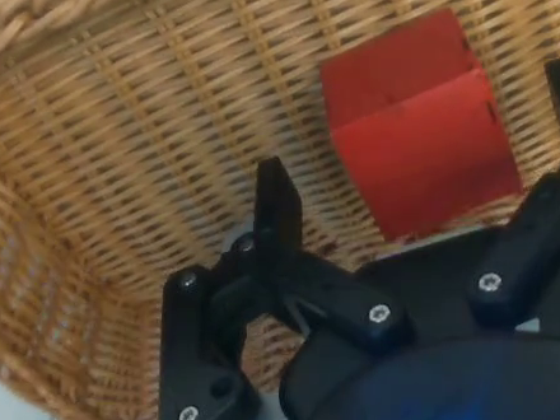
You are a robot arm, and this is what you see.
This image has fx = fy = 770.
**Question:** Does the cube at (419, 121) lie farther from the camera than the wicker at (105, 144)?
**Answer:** no

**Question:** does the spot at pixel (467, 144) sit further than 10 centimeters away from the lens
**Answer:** yes

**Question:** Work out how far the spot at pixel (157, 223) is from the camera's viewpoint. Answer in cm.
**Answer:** 31.8

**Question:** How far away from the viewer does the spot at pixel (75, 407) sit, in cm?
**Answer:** 31.7

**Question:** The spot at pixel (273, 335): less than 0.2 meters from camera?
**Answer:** no

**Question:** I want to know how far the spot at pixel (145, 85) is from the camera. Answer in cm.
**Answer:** 28.2

